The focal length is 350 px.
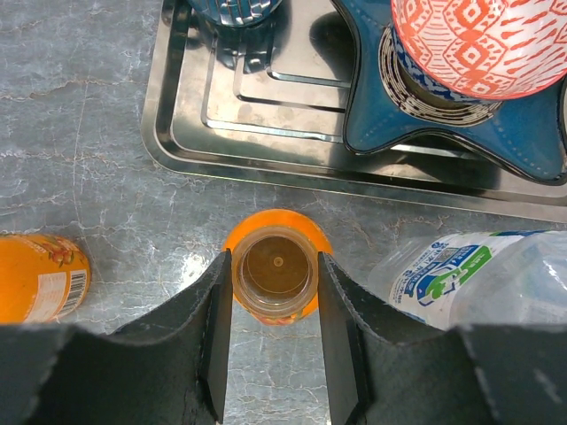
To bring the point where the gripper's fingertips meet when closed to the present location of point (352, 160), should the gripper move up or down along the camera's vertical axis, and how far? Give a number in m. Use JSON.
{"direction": "up", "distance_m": 0.060}

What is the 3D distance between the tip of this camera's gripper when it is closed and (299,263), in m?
0.014

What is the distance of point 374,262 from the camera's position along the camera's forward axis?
0.833 ft

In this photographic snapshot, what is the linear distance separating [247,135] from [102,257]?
0.468 ft

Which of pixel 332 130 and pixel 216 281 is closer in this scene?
pixel 216 281

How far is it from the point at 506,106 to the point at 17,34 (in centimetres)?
38.4

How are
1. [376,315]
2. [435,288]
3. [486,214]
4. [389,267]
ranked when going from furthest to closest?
[486,214] > [389,267] > [435,288] > [376,315]

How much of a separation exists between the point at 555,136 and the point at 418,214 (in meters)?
0.097

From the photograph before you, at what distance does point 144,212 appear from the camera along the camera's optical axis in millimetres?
261

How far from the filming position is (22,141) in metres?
0.269

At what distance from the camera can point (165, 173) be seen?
0.264 metres

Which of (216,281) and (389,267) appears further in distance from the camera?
(389,267)

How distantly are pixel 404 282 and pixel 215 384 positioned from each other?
116mm

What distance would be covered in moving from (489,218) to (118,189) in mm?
280

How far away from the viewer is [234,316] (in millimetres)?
109

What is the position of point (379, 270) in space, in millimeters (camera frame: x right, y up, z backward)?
(70, -41, -249)

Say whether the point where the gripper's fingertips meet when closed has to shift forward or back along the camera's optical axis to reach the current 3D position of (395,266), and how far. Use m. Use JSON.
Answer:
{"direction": "forward", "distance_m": 0.067}

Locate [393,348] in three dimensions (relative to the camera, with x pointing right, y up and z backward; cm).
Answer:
(1.4, -1.7, -4.2)

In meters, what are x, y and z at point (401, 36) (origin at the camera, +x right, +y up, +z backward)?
(0.069, 0.102, -0.198)

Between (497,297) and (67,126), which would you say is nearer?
(497,297)

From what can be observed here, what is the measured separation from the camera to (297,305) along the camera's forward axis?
0.155 metres

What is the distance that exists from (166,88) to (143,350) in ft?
0.842

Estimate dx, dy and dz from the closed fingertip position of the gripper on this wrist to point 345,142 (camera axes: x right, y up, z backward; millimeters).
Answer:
(43, 65, -71)

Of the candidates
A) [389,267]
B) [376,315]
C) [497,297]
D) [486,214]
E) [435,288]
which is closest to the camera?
[376,315]

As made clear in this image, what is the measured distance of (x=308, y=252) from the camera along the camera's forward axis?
15.7 centimetres

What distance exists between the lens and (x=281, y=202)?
259 mm

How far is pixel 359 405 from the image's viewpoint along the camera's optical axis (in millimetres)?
64
